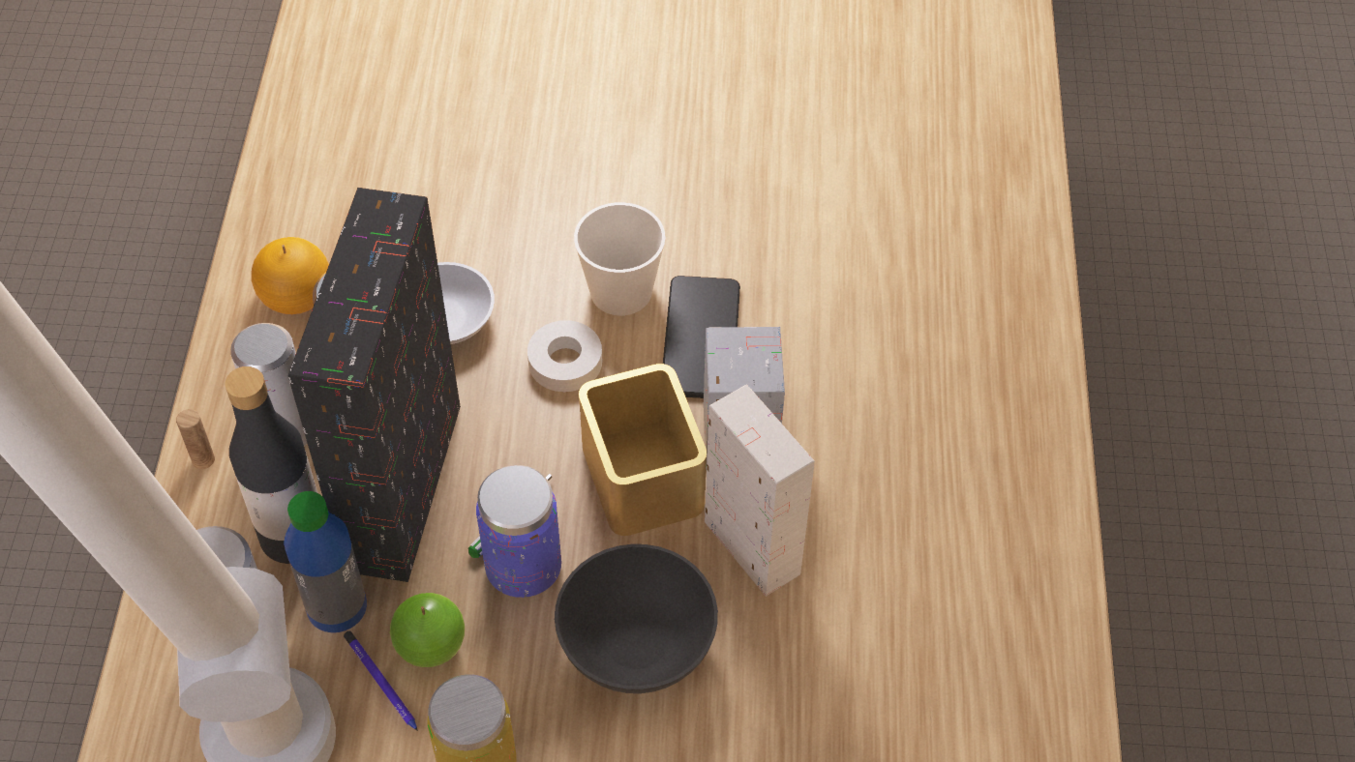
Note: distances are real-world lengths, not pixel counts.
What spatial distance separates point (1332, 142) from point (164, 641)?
1.975 meters

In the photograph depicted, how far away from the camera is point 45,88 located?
9.199ft

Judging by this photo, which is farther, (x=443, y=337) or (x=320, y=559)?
(x=443, y=337)

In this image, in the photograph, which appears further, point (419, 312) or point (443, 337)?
point (443, 337)

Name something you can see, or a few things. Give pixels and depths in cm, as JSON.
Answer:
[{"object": "bottle", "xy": [265, 459], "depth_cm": 145.5}, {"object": "cylinder", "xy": [195, 439], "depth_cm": 159.5}]

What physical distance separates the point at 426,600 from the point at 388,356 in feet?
0.745

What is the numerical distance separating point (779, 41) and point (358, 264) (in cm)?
72.5

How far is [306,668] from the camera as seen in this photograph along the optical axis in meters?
1.518

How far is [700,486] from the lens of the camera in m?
1.571

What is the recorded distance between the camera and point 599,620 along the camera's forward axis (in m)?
1.540

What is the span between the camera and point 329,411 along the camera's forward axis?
53.70 inches

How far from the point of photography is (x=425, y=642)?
1478 millimetres

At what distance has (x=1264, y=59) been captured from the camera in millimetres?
2861

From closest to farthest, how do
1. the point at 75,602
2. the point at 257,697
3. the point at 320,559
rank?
the point at 257,697 → the point at 320,559 → the point at 75,602

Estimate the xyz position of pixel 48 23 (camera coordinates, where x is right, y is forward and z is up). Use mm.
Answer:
(-1005, 2888, 571)

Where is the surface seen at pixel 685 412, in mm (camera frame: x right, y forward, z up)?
(7, 1571, -27)

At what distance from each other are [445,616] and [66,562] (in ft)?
3.332

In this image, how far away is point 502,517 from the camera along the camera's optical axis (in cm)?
146.8
